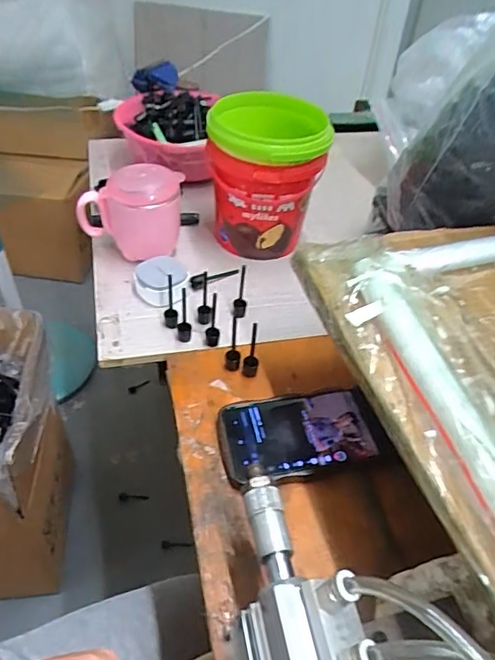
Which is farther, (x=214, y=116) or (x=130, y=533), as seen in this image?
(x=130, y=533)

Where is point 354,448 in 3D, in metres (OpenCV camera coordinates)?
(0.088, 0.097, 0.419)

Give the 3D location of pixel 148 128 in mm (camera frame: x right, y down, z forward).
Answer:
(-137, -280, 714)

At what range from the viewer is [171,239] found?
0.63 meters

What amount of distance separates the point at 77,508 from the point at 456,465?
1.06m

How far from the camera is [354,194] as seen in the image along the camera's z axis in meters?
0.91

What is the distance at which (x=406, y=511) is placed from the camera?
0.39 metres

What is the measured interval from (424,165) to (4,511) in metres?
0.74

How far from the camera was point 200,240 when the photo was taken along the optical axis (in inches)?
25.45

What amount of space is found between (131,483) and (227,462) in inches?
33.05

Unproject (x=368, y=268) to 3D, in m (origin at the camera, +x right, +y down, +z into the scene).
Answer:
(0.087, -0.044, 0.366)

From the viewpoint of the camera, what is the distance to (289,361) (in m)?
0.50

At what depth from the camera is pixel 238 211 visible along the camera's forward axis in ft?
1.88

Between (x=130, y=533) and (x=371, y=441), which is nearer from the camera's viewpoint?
(x=371, y=441)

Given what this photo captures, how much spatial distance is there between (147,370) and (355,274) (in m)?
1.05

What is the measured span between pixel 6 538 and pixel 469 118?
0.83m

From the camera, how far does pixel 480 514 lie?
24.4 cm

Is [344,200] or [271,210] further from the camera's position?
[344,200]

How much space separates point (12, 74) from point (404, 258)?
1.45 m

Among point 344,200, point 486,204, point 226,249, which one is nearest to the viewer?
point 486,204

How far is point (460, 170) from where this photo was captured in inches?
17.29

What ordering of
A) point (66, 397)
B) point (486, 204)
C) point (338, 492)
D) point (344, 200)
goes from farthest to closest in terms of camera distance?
1. point (66, 397)
2. point (344, 200)
3. point (486, 204)
4. point (338, 492)

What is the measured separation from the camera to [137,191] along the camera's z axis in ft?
1.77
